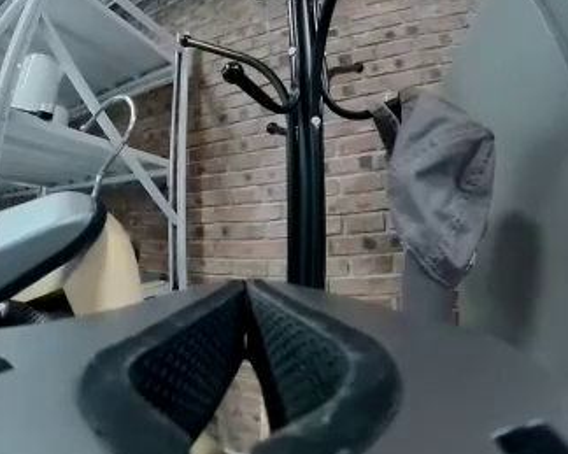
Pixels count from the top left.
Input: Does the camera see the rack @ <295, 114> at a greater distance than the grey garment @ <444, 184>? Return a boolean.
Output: true
